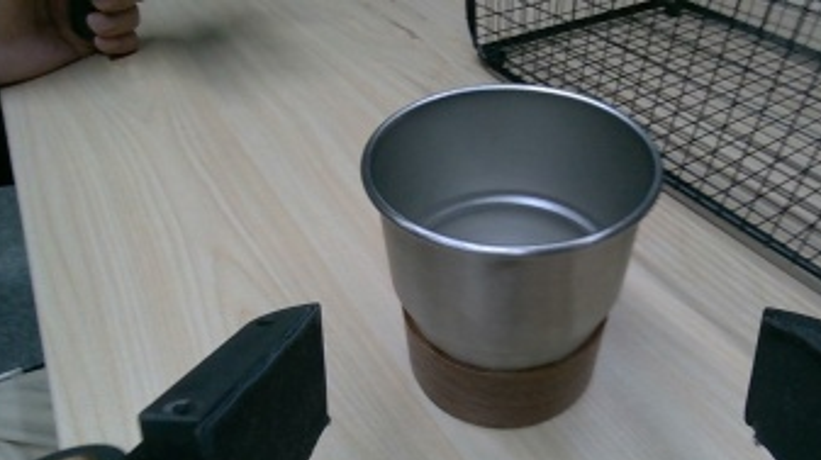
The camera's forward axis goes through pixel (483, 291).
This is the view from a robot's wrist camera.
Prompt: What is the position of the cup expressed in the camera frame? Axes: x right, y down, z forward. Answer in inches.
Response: (0.4, -1.7, 7.2)

